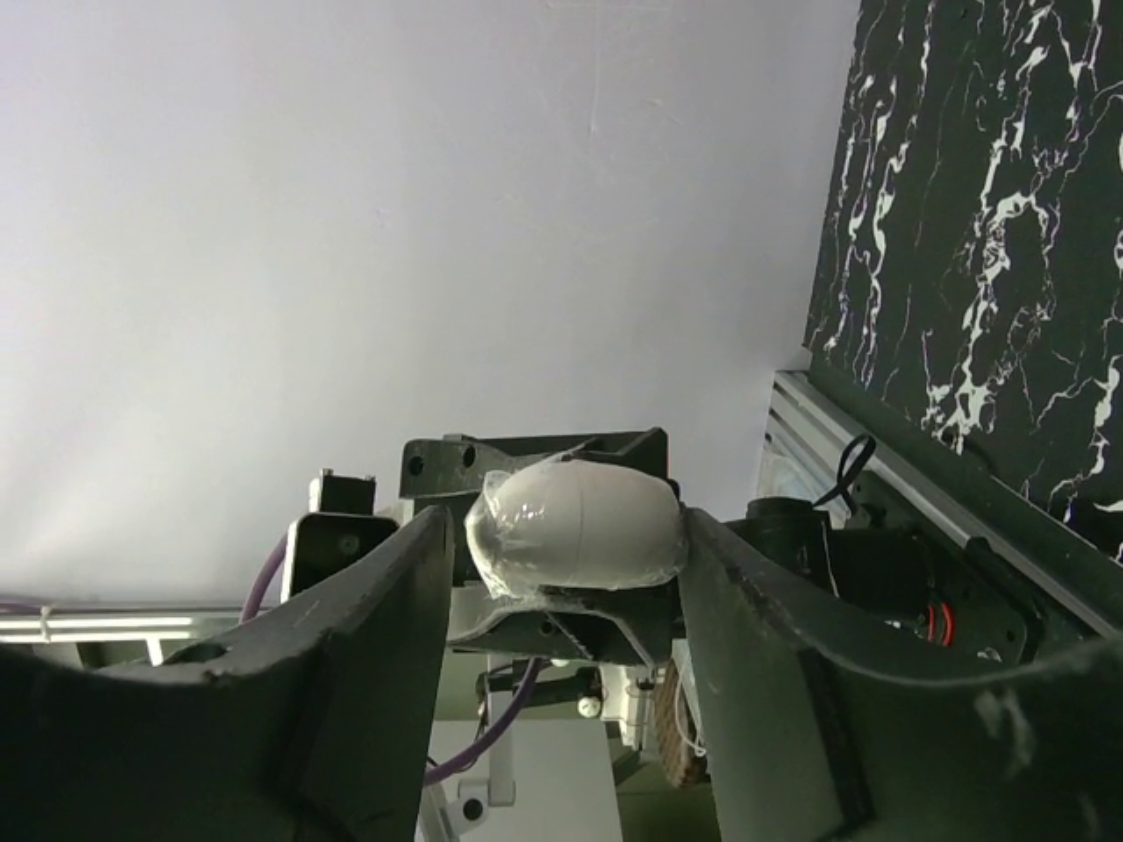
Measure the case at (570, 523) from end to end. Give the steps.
Physical size ≈ 4.2 cm
Edges: (467, 532), (681, 515)
Apparent size = sqrt((681 - 467)^2 + (532 - 515)^2) = 215 px
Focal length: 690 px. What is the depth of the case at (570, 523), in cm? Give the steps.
Distance = focal length * physical size / apparent size = 690 * 4.2 / 215 = 13.5 cm
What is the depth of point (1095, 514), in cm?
33.2
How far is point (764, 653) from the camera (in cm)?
8.2
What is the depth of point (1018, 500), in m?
0.388
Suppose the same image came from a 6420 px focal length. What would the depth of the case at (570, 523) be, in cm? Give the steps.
Distance = focal length * physical size / apparent size = 6420 * 4.2 / 215 = 125.4 cm
